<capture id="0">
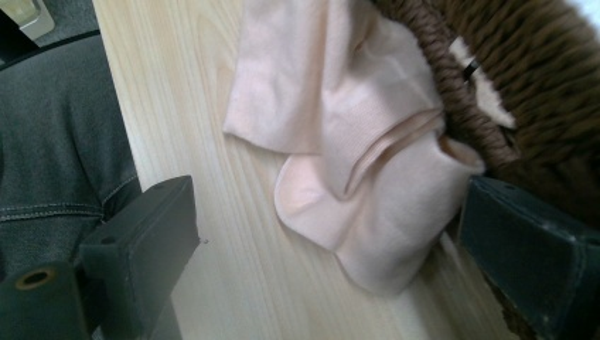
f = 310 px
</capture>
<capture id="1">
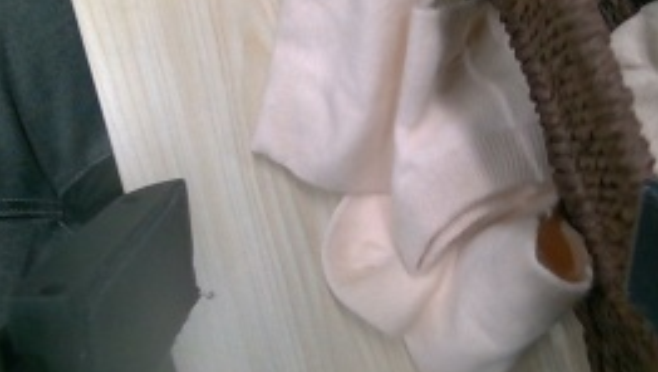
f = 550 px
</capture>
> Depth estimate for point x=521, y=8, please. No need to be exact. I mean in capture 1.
Around 5in.
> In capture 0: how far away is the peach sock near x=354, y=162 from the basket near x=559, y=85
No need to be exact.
Around 3in.
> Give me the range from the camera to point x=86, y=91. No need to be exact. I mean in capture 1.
Around 14in.
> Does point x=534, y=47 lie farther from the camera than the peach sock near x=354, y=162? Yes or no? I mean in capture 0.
No.
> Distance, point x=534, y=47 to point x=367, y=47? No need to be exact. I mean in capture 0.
Around 3in.
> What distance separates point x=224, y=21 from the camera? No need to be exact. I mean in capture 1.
Around 9in.
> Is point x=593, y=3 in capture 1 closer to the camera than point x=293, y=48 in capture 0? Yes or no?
Yes.
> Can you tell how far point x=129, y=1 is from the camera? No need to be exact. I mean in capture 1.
Around 9in.
